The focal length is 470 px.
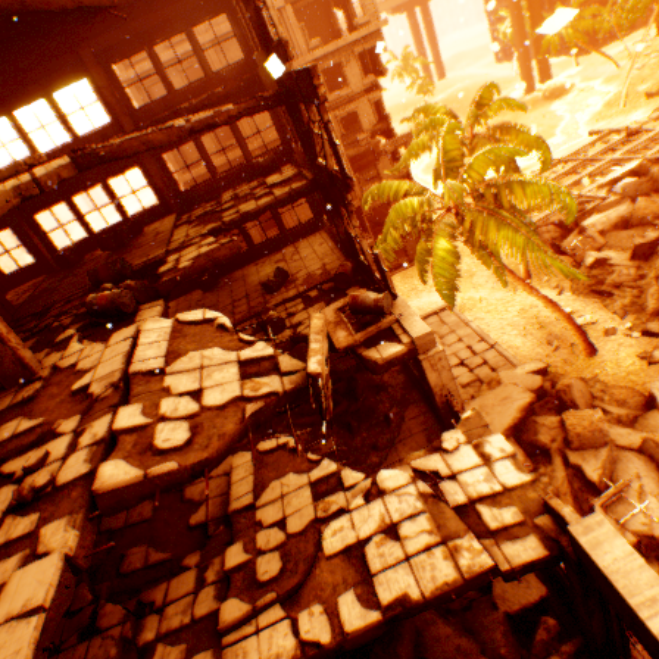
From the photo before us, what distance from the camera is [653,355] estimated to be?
61.7ft

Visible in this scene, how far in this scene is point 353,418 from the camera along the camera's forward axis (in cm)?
1294

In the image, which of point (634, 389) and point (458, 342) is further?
point (458, 342)

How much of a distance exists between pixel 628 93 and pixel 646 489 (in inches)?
2163

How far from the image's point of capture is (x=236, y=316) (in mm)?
14995

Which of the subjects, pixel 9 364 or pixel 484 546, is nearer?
pixel 484 546

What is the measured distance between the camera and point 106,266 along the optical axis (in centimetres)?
1170

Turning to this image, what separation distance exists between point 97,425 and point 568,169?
41.0 metres

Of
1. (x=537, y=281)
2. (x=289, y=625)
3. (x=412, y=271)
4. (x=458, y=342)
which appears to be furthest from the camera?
(x=412, y=271)

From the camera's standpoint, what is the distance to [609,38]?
68.3 meters

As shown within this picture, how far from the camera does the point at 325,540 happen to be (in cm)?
721

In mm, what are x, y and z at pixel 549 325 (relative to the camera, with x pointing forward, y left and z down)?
(23352, -10831, -226)

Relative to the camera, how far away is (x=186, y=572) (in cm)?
803

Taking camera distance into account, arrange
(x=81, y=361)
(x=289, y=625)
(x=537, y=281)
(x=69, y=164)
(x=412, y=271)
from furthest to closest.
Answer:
(x=412, y=271), (x=537, y=281), (x=69, y=164), (x=81, y=361), (x=289, y=625)

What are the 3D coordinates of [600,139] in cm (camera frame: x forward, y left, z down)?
(4055, -2347, -1658)

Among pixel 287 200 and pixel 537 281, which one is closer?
pixel 287 200

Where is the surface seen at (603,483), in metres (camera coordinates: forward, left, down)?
(14.15, -8.10, 4.52)

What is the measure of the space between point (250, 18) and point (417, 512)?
37.1 ft

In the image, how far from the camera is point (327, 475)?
864 cm

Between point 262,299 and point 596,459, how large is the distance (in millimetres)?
11485

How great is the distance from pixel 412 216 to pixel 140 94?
1870cm

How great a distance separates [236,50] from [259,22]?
18513 millimetres

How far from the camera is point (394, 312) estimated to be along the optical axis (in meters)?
11.4
